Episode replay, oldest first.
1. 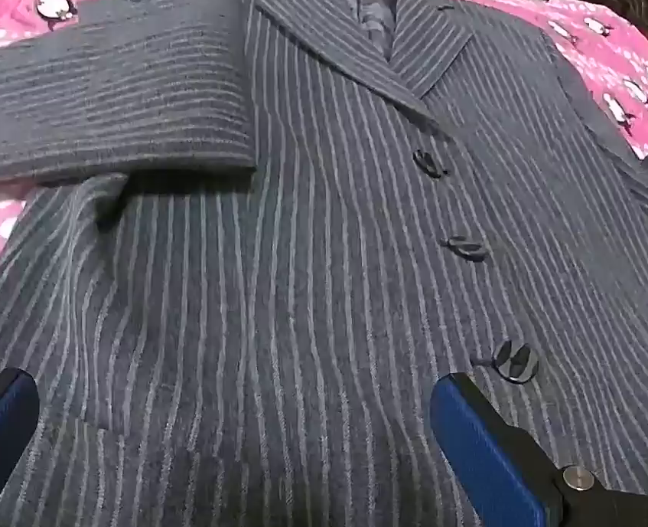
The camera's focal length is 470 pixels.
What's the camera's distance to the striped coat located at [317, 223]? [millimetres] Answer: about 223 millimetres
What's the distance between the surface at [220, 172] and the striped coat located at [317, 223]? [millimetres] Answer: about 58 millimetres
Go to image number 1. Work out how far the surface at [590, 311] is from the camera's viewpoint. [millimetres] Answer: about 236 millimetres
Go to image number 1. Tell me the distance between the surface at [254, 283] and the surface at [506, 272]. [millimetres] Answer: about 127 millimetres
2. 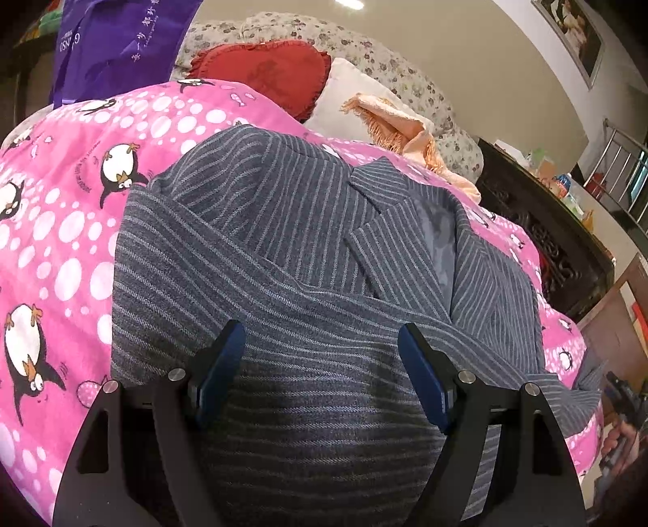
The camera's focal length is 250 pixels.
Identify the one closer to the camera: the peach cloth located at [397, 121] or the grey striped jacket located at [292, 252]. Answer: the grey striped jacket
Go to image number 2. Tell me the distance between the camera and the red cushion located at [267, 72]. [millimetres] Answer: about 524 millimetres
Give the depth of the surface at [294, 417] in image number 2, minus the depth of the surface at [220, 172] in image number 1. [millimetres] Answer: -140 millimetres
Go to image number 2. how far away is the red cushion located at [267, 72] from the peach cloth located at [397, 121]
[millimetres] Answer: about 380 millimetres
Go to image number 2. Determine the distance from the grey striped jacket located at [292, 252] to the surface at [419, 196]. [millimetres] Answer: about 160 millimetres
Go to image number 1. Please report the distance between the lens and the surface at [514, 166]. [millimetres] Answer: about 306 millimetres
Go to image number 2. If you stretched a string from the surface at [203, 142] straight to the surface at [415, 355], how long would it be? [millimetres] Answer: about 170 millimetres
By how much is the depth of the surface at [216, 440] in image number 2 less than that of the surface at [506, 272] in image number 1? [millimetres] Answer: 152 millimetres
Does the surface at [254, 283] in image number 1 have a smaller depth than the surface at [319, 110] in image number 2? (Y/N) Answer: Y
